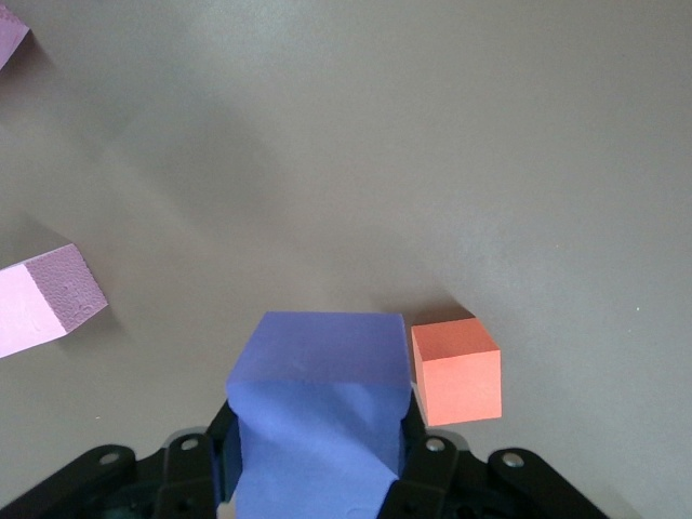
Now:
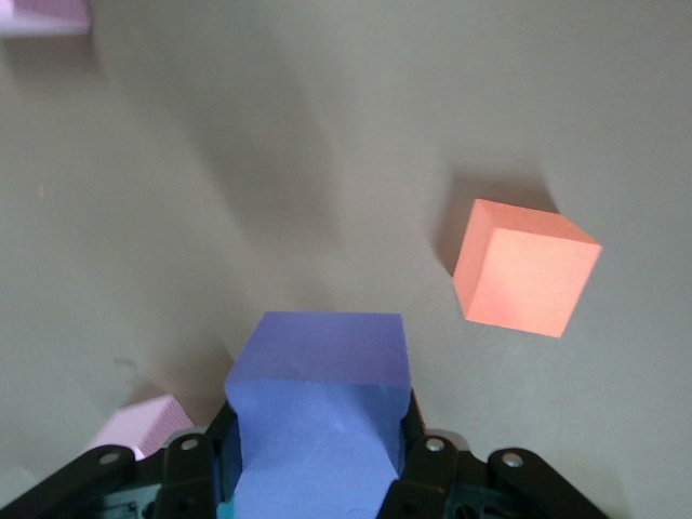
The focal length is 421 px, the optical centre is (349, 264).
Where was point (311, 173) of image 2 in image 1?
hidden
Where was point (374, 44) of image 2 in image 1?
[300, 254]
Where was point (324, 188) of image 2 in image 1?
hidden
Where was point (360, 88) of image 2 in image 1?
[300, 282]
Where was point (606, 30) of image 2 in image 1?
[450, 198]
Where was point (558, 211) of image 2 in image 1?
[472, 315]
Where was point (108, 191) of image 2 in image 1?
[145, 402]
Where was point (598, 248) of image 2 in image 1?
[495, 352]
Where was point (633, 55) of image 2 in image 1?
[476, 206]
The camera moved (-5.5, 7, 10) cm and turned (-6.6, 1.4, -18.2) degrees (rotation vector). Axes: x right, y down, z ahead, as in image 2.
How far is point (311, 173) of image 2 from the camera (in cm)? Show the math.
In image 1: hidden, so can't triangulate
Estimated depth ≈ 28.5 cm
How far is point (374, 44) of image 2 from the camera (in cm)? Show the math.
In image 1: (300, 254)
Lens distortion: small
With the camera's turn undone = (300, 254) rotated by (6.6, -1.4, 18.2) degrees = (302, 189)
Shift in y = 189 - 44 = 145 px
Pixels from centre = 189 - 264 = -75 px
Depth = (focal length * move down - pixels from centre * move ahead) / shift = (421 * 7 - (-75) * 10) / 145 = (2947 - (-750)) / 145 = 3697 / 145 = 25.5 cm
